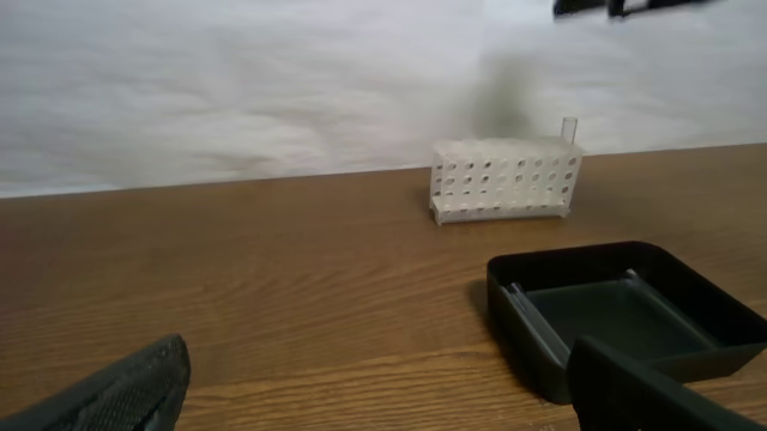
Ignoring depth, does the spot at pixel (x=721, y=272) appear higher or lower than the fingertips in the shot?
Higher.

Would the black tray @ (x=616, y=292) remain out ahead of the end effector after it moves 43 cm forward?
Nope.

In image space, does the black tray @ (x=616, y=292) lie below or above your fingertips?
Above.

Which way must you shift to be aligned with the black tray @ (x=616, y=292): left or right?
Right.

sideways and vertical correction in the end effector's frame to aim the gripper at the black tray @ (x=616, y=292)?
Right: 22.9 cm and down: 16.0 cm.

